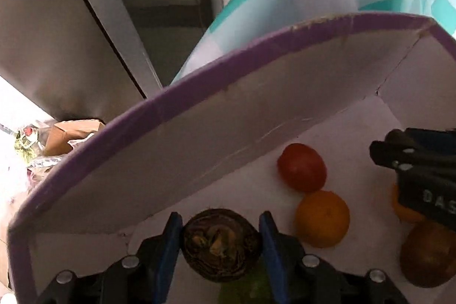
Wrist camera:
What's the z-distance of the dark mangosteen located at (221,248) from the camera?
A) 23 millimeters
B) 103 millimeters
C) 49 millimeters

B

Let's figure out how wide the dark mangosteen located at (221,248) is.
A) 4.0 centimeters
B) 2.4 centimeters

A

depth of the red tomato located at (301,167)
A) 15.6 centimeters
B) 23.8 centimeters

A

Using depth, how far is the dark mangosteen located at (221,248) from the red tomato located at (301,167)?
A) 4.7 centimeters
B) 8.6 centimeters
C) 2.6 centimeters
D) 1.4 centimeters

B

